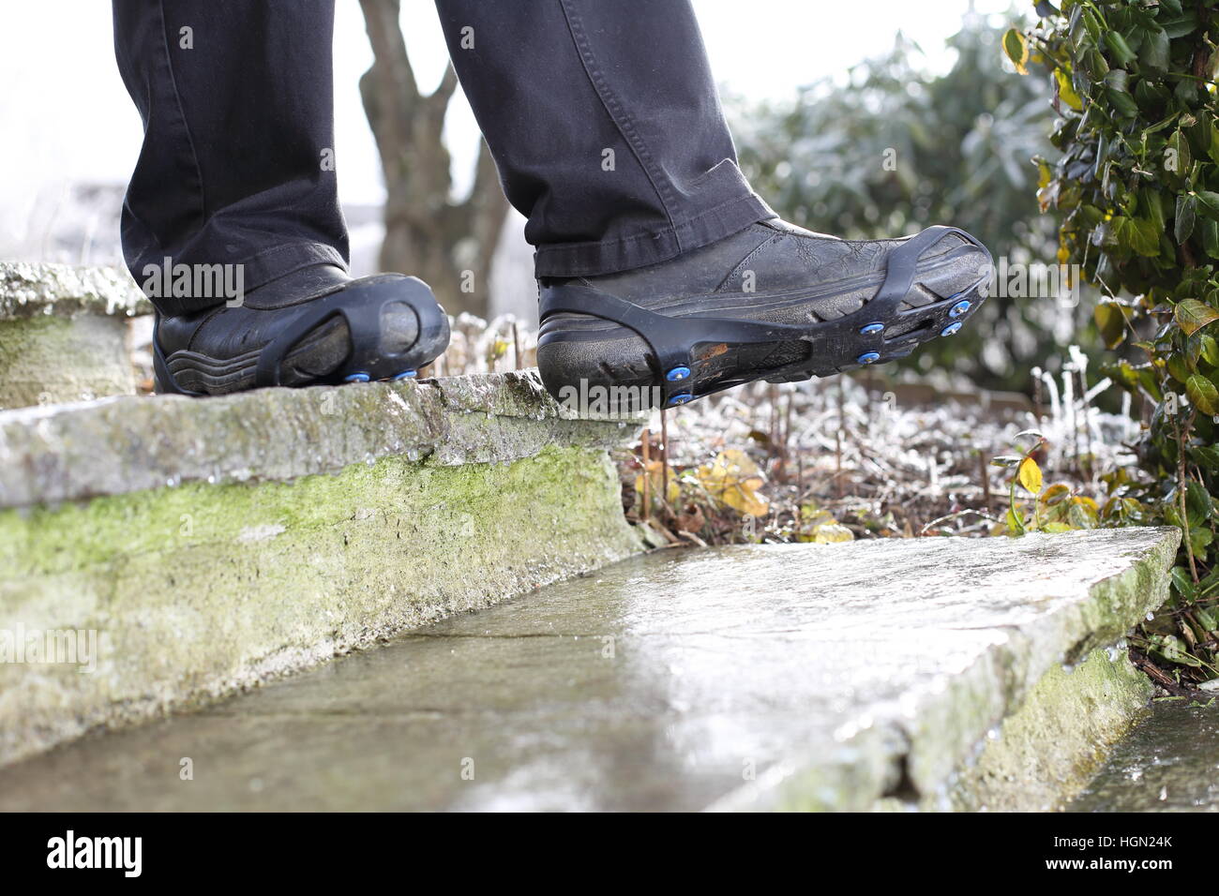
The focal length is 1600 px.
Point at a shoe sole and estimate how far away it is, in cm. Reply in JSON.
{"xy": [772, 360], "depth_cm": 105.4}
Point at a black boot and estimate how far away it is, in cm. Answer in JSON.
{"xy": [754, 312], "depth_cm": 103.8}
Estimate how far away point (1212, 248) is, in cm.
105.5
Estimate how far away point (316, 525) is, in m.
0.937
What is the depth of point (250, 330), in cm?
98.2
